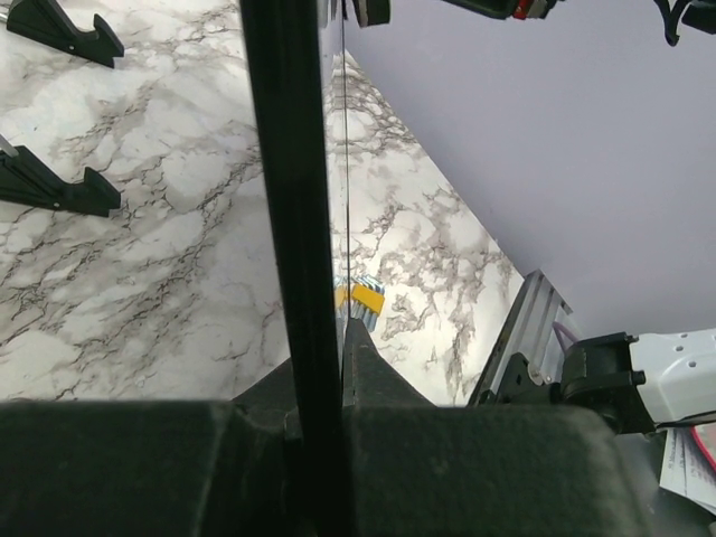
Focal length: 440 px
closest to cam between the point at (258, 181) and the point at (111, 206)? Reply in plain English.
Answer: The point at (111, 206) is closer to the camera.
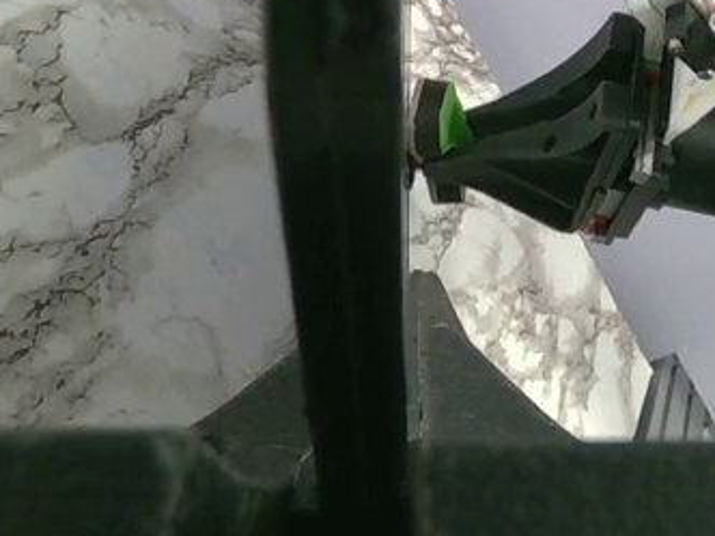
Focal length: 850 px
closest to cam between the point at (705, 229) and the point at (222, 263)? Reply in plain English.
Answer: The point at (222, 263) is closer to the camera.
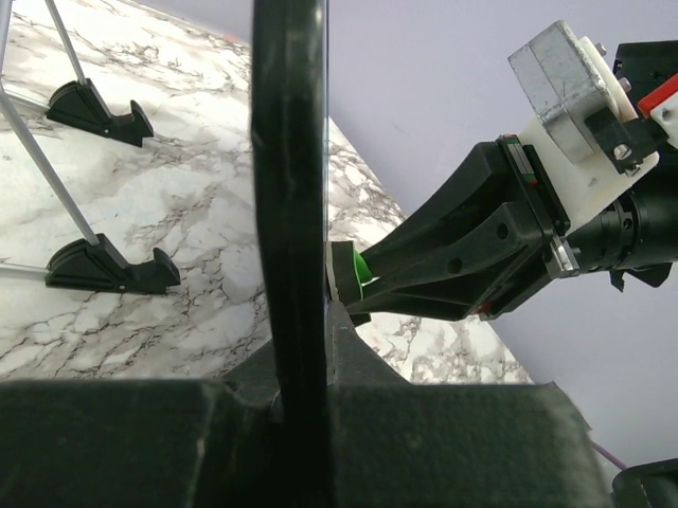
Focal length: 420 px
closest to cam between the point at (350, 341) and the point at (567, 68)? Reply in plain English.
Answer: The point at (350, 341) is closer to the camera.
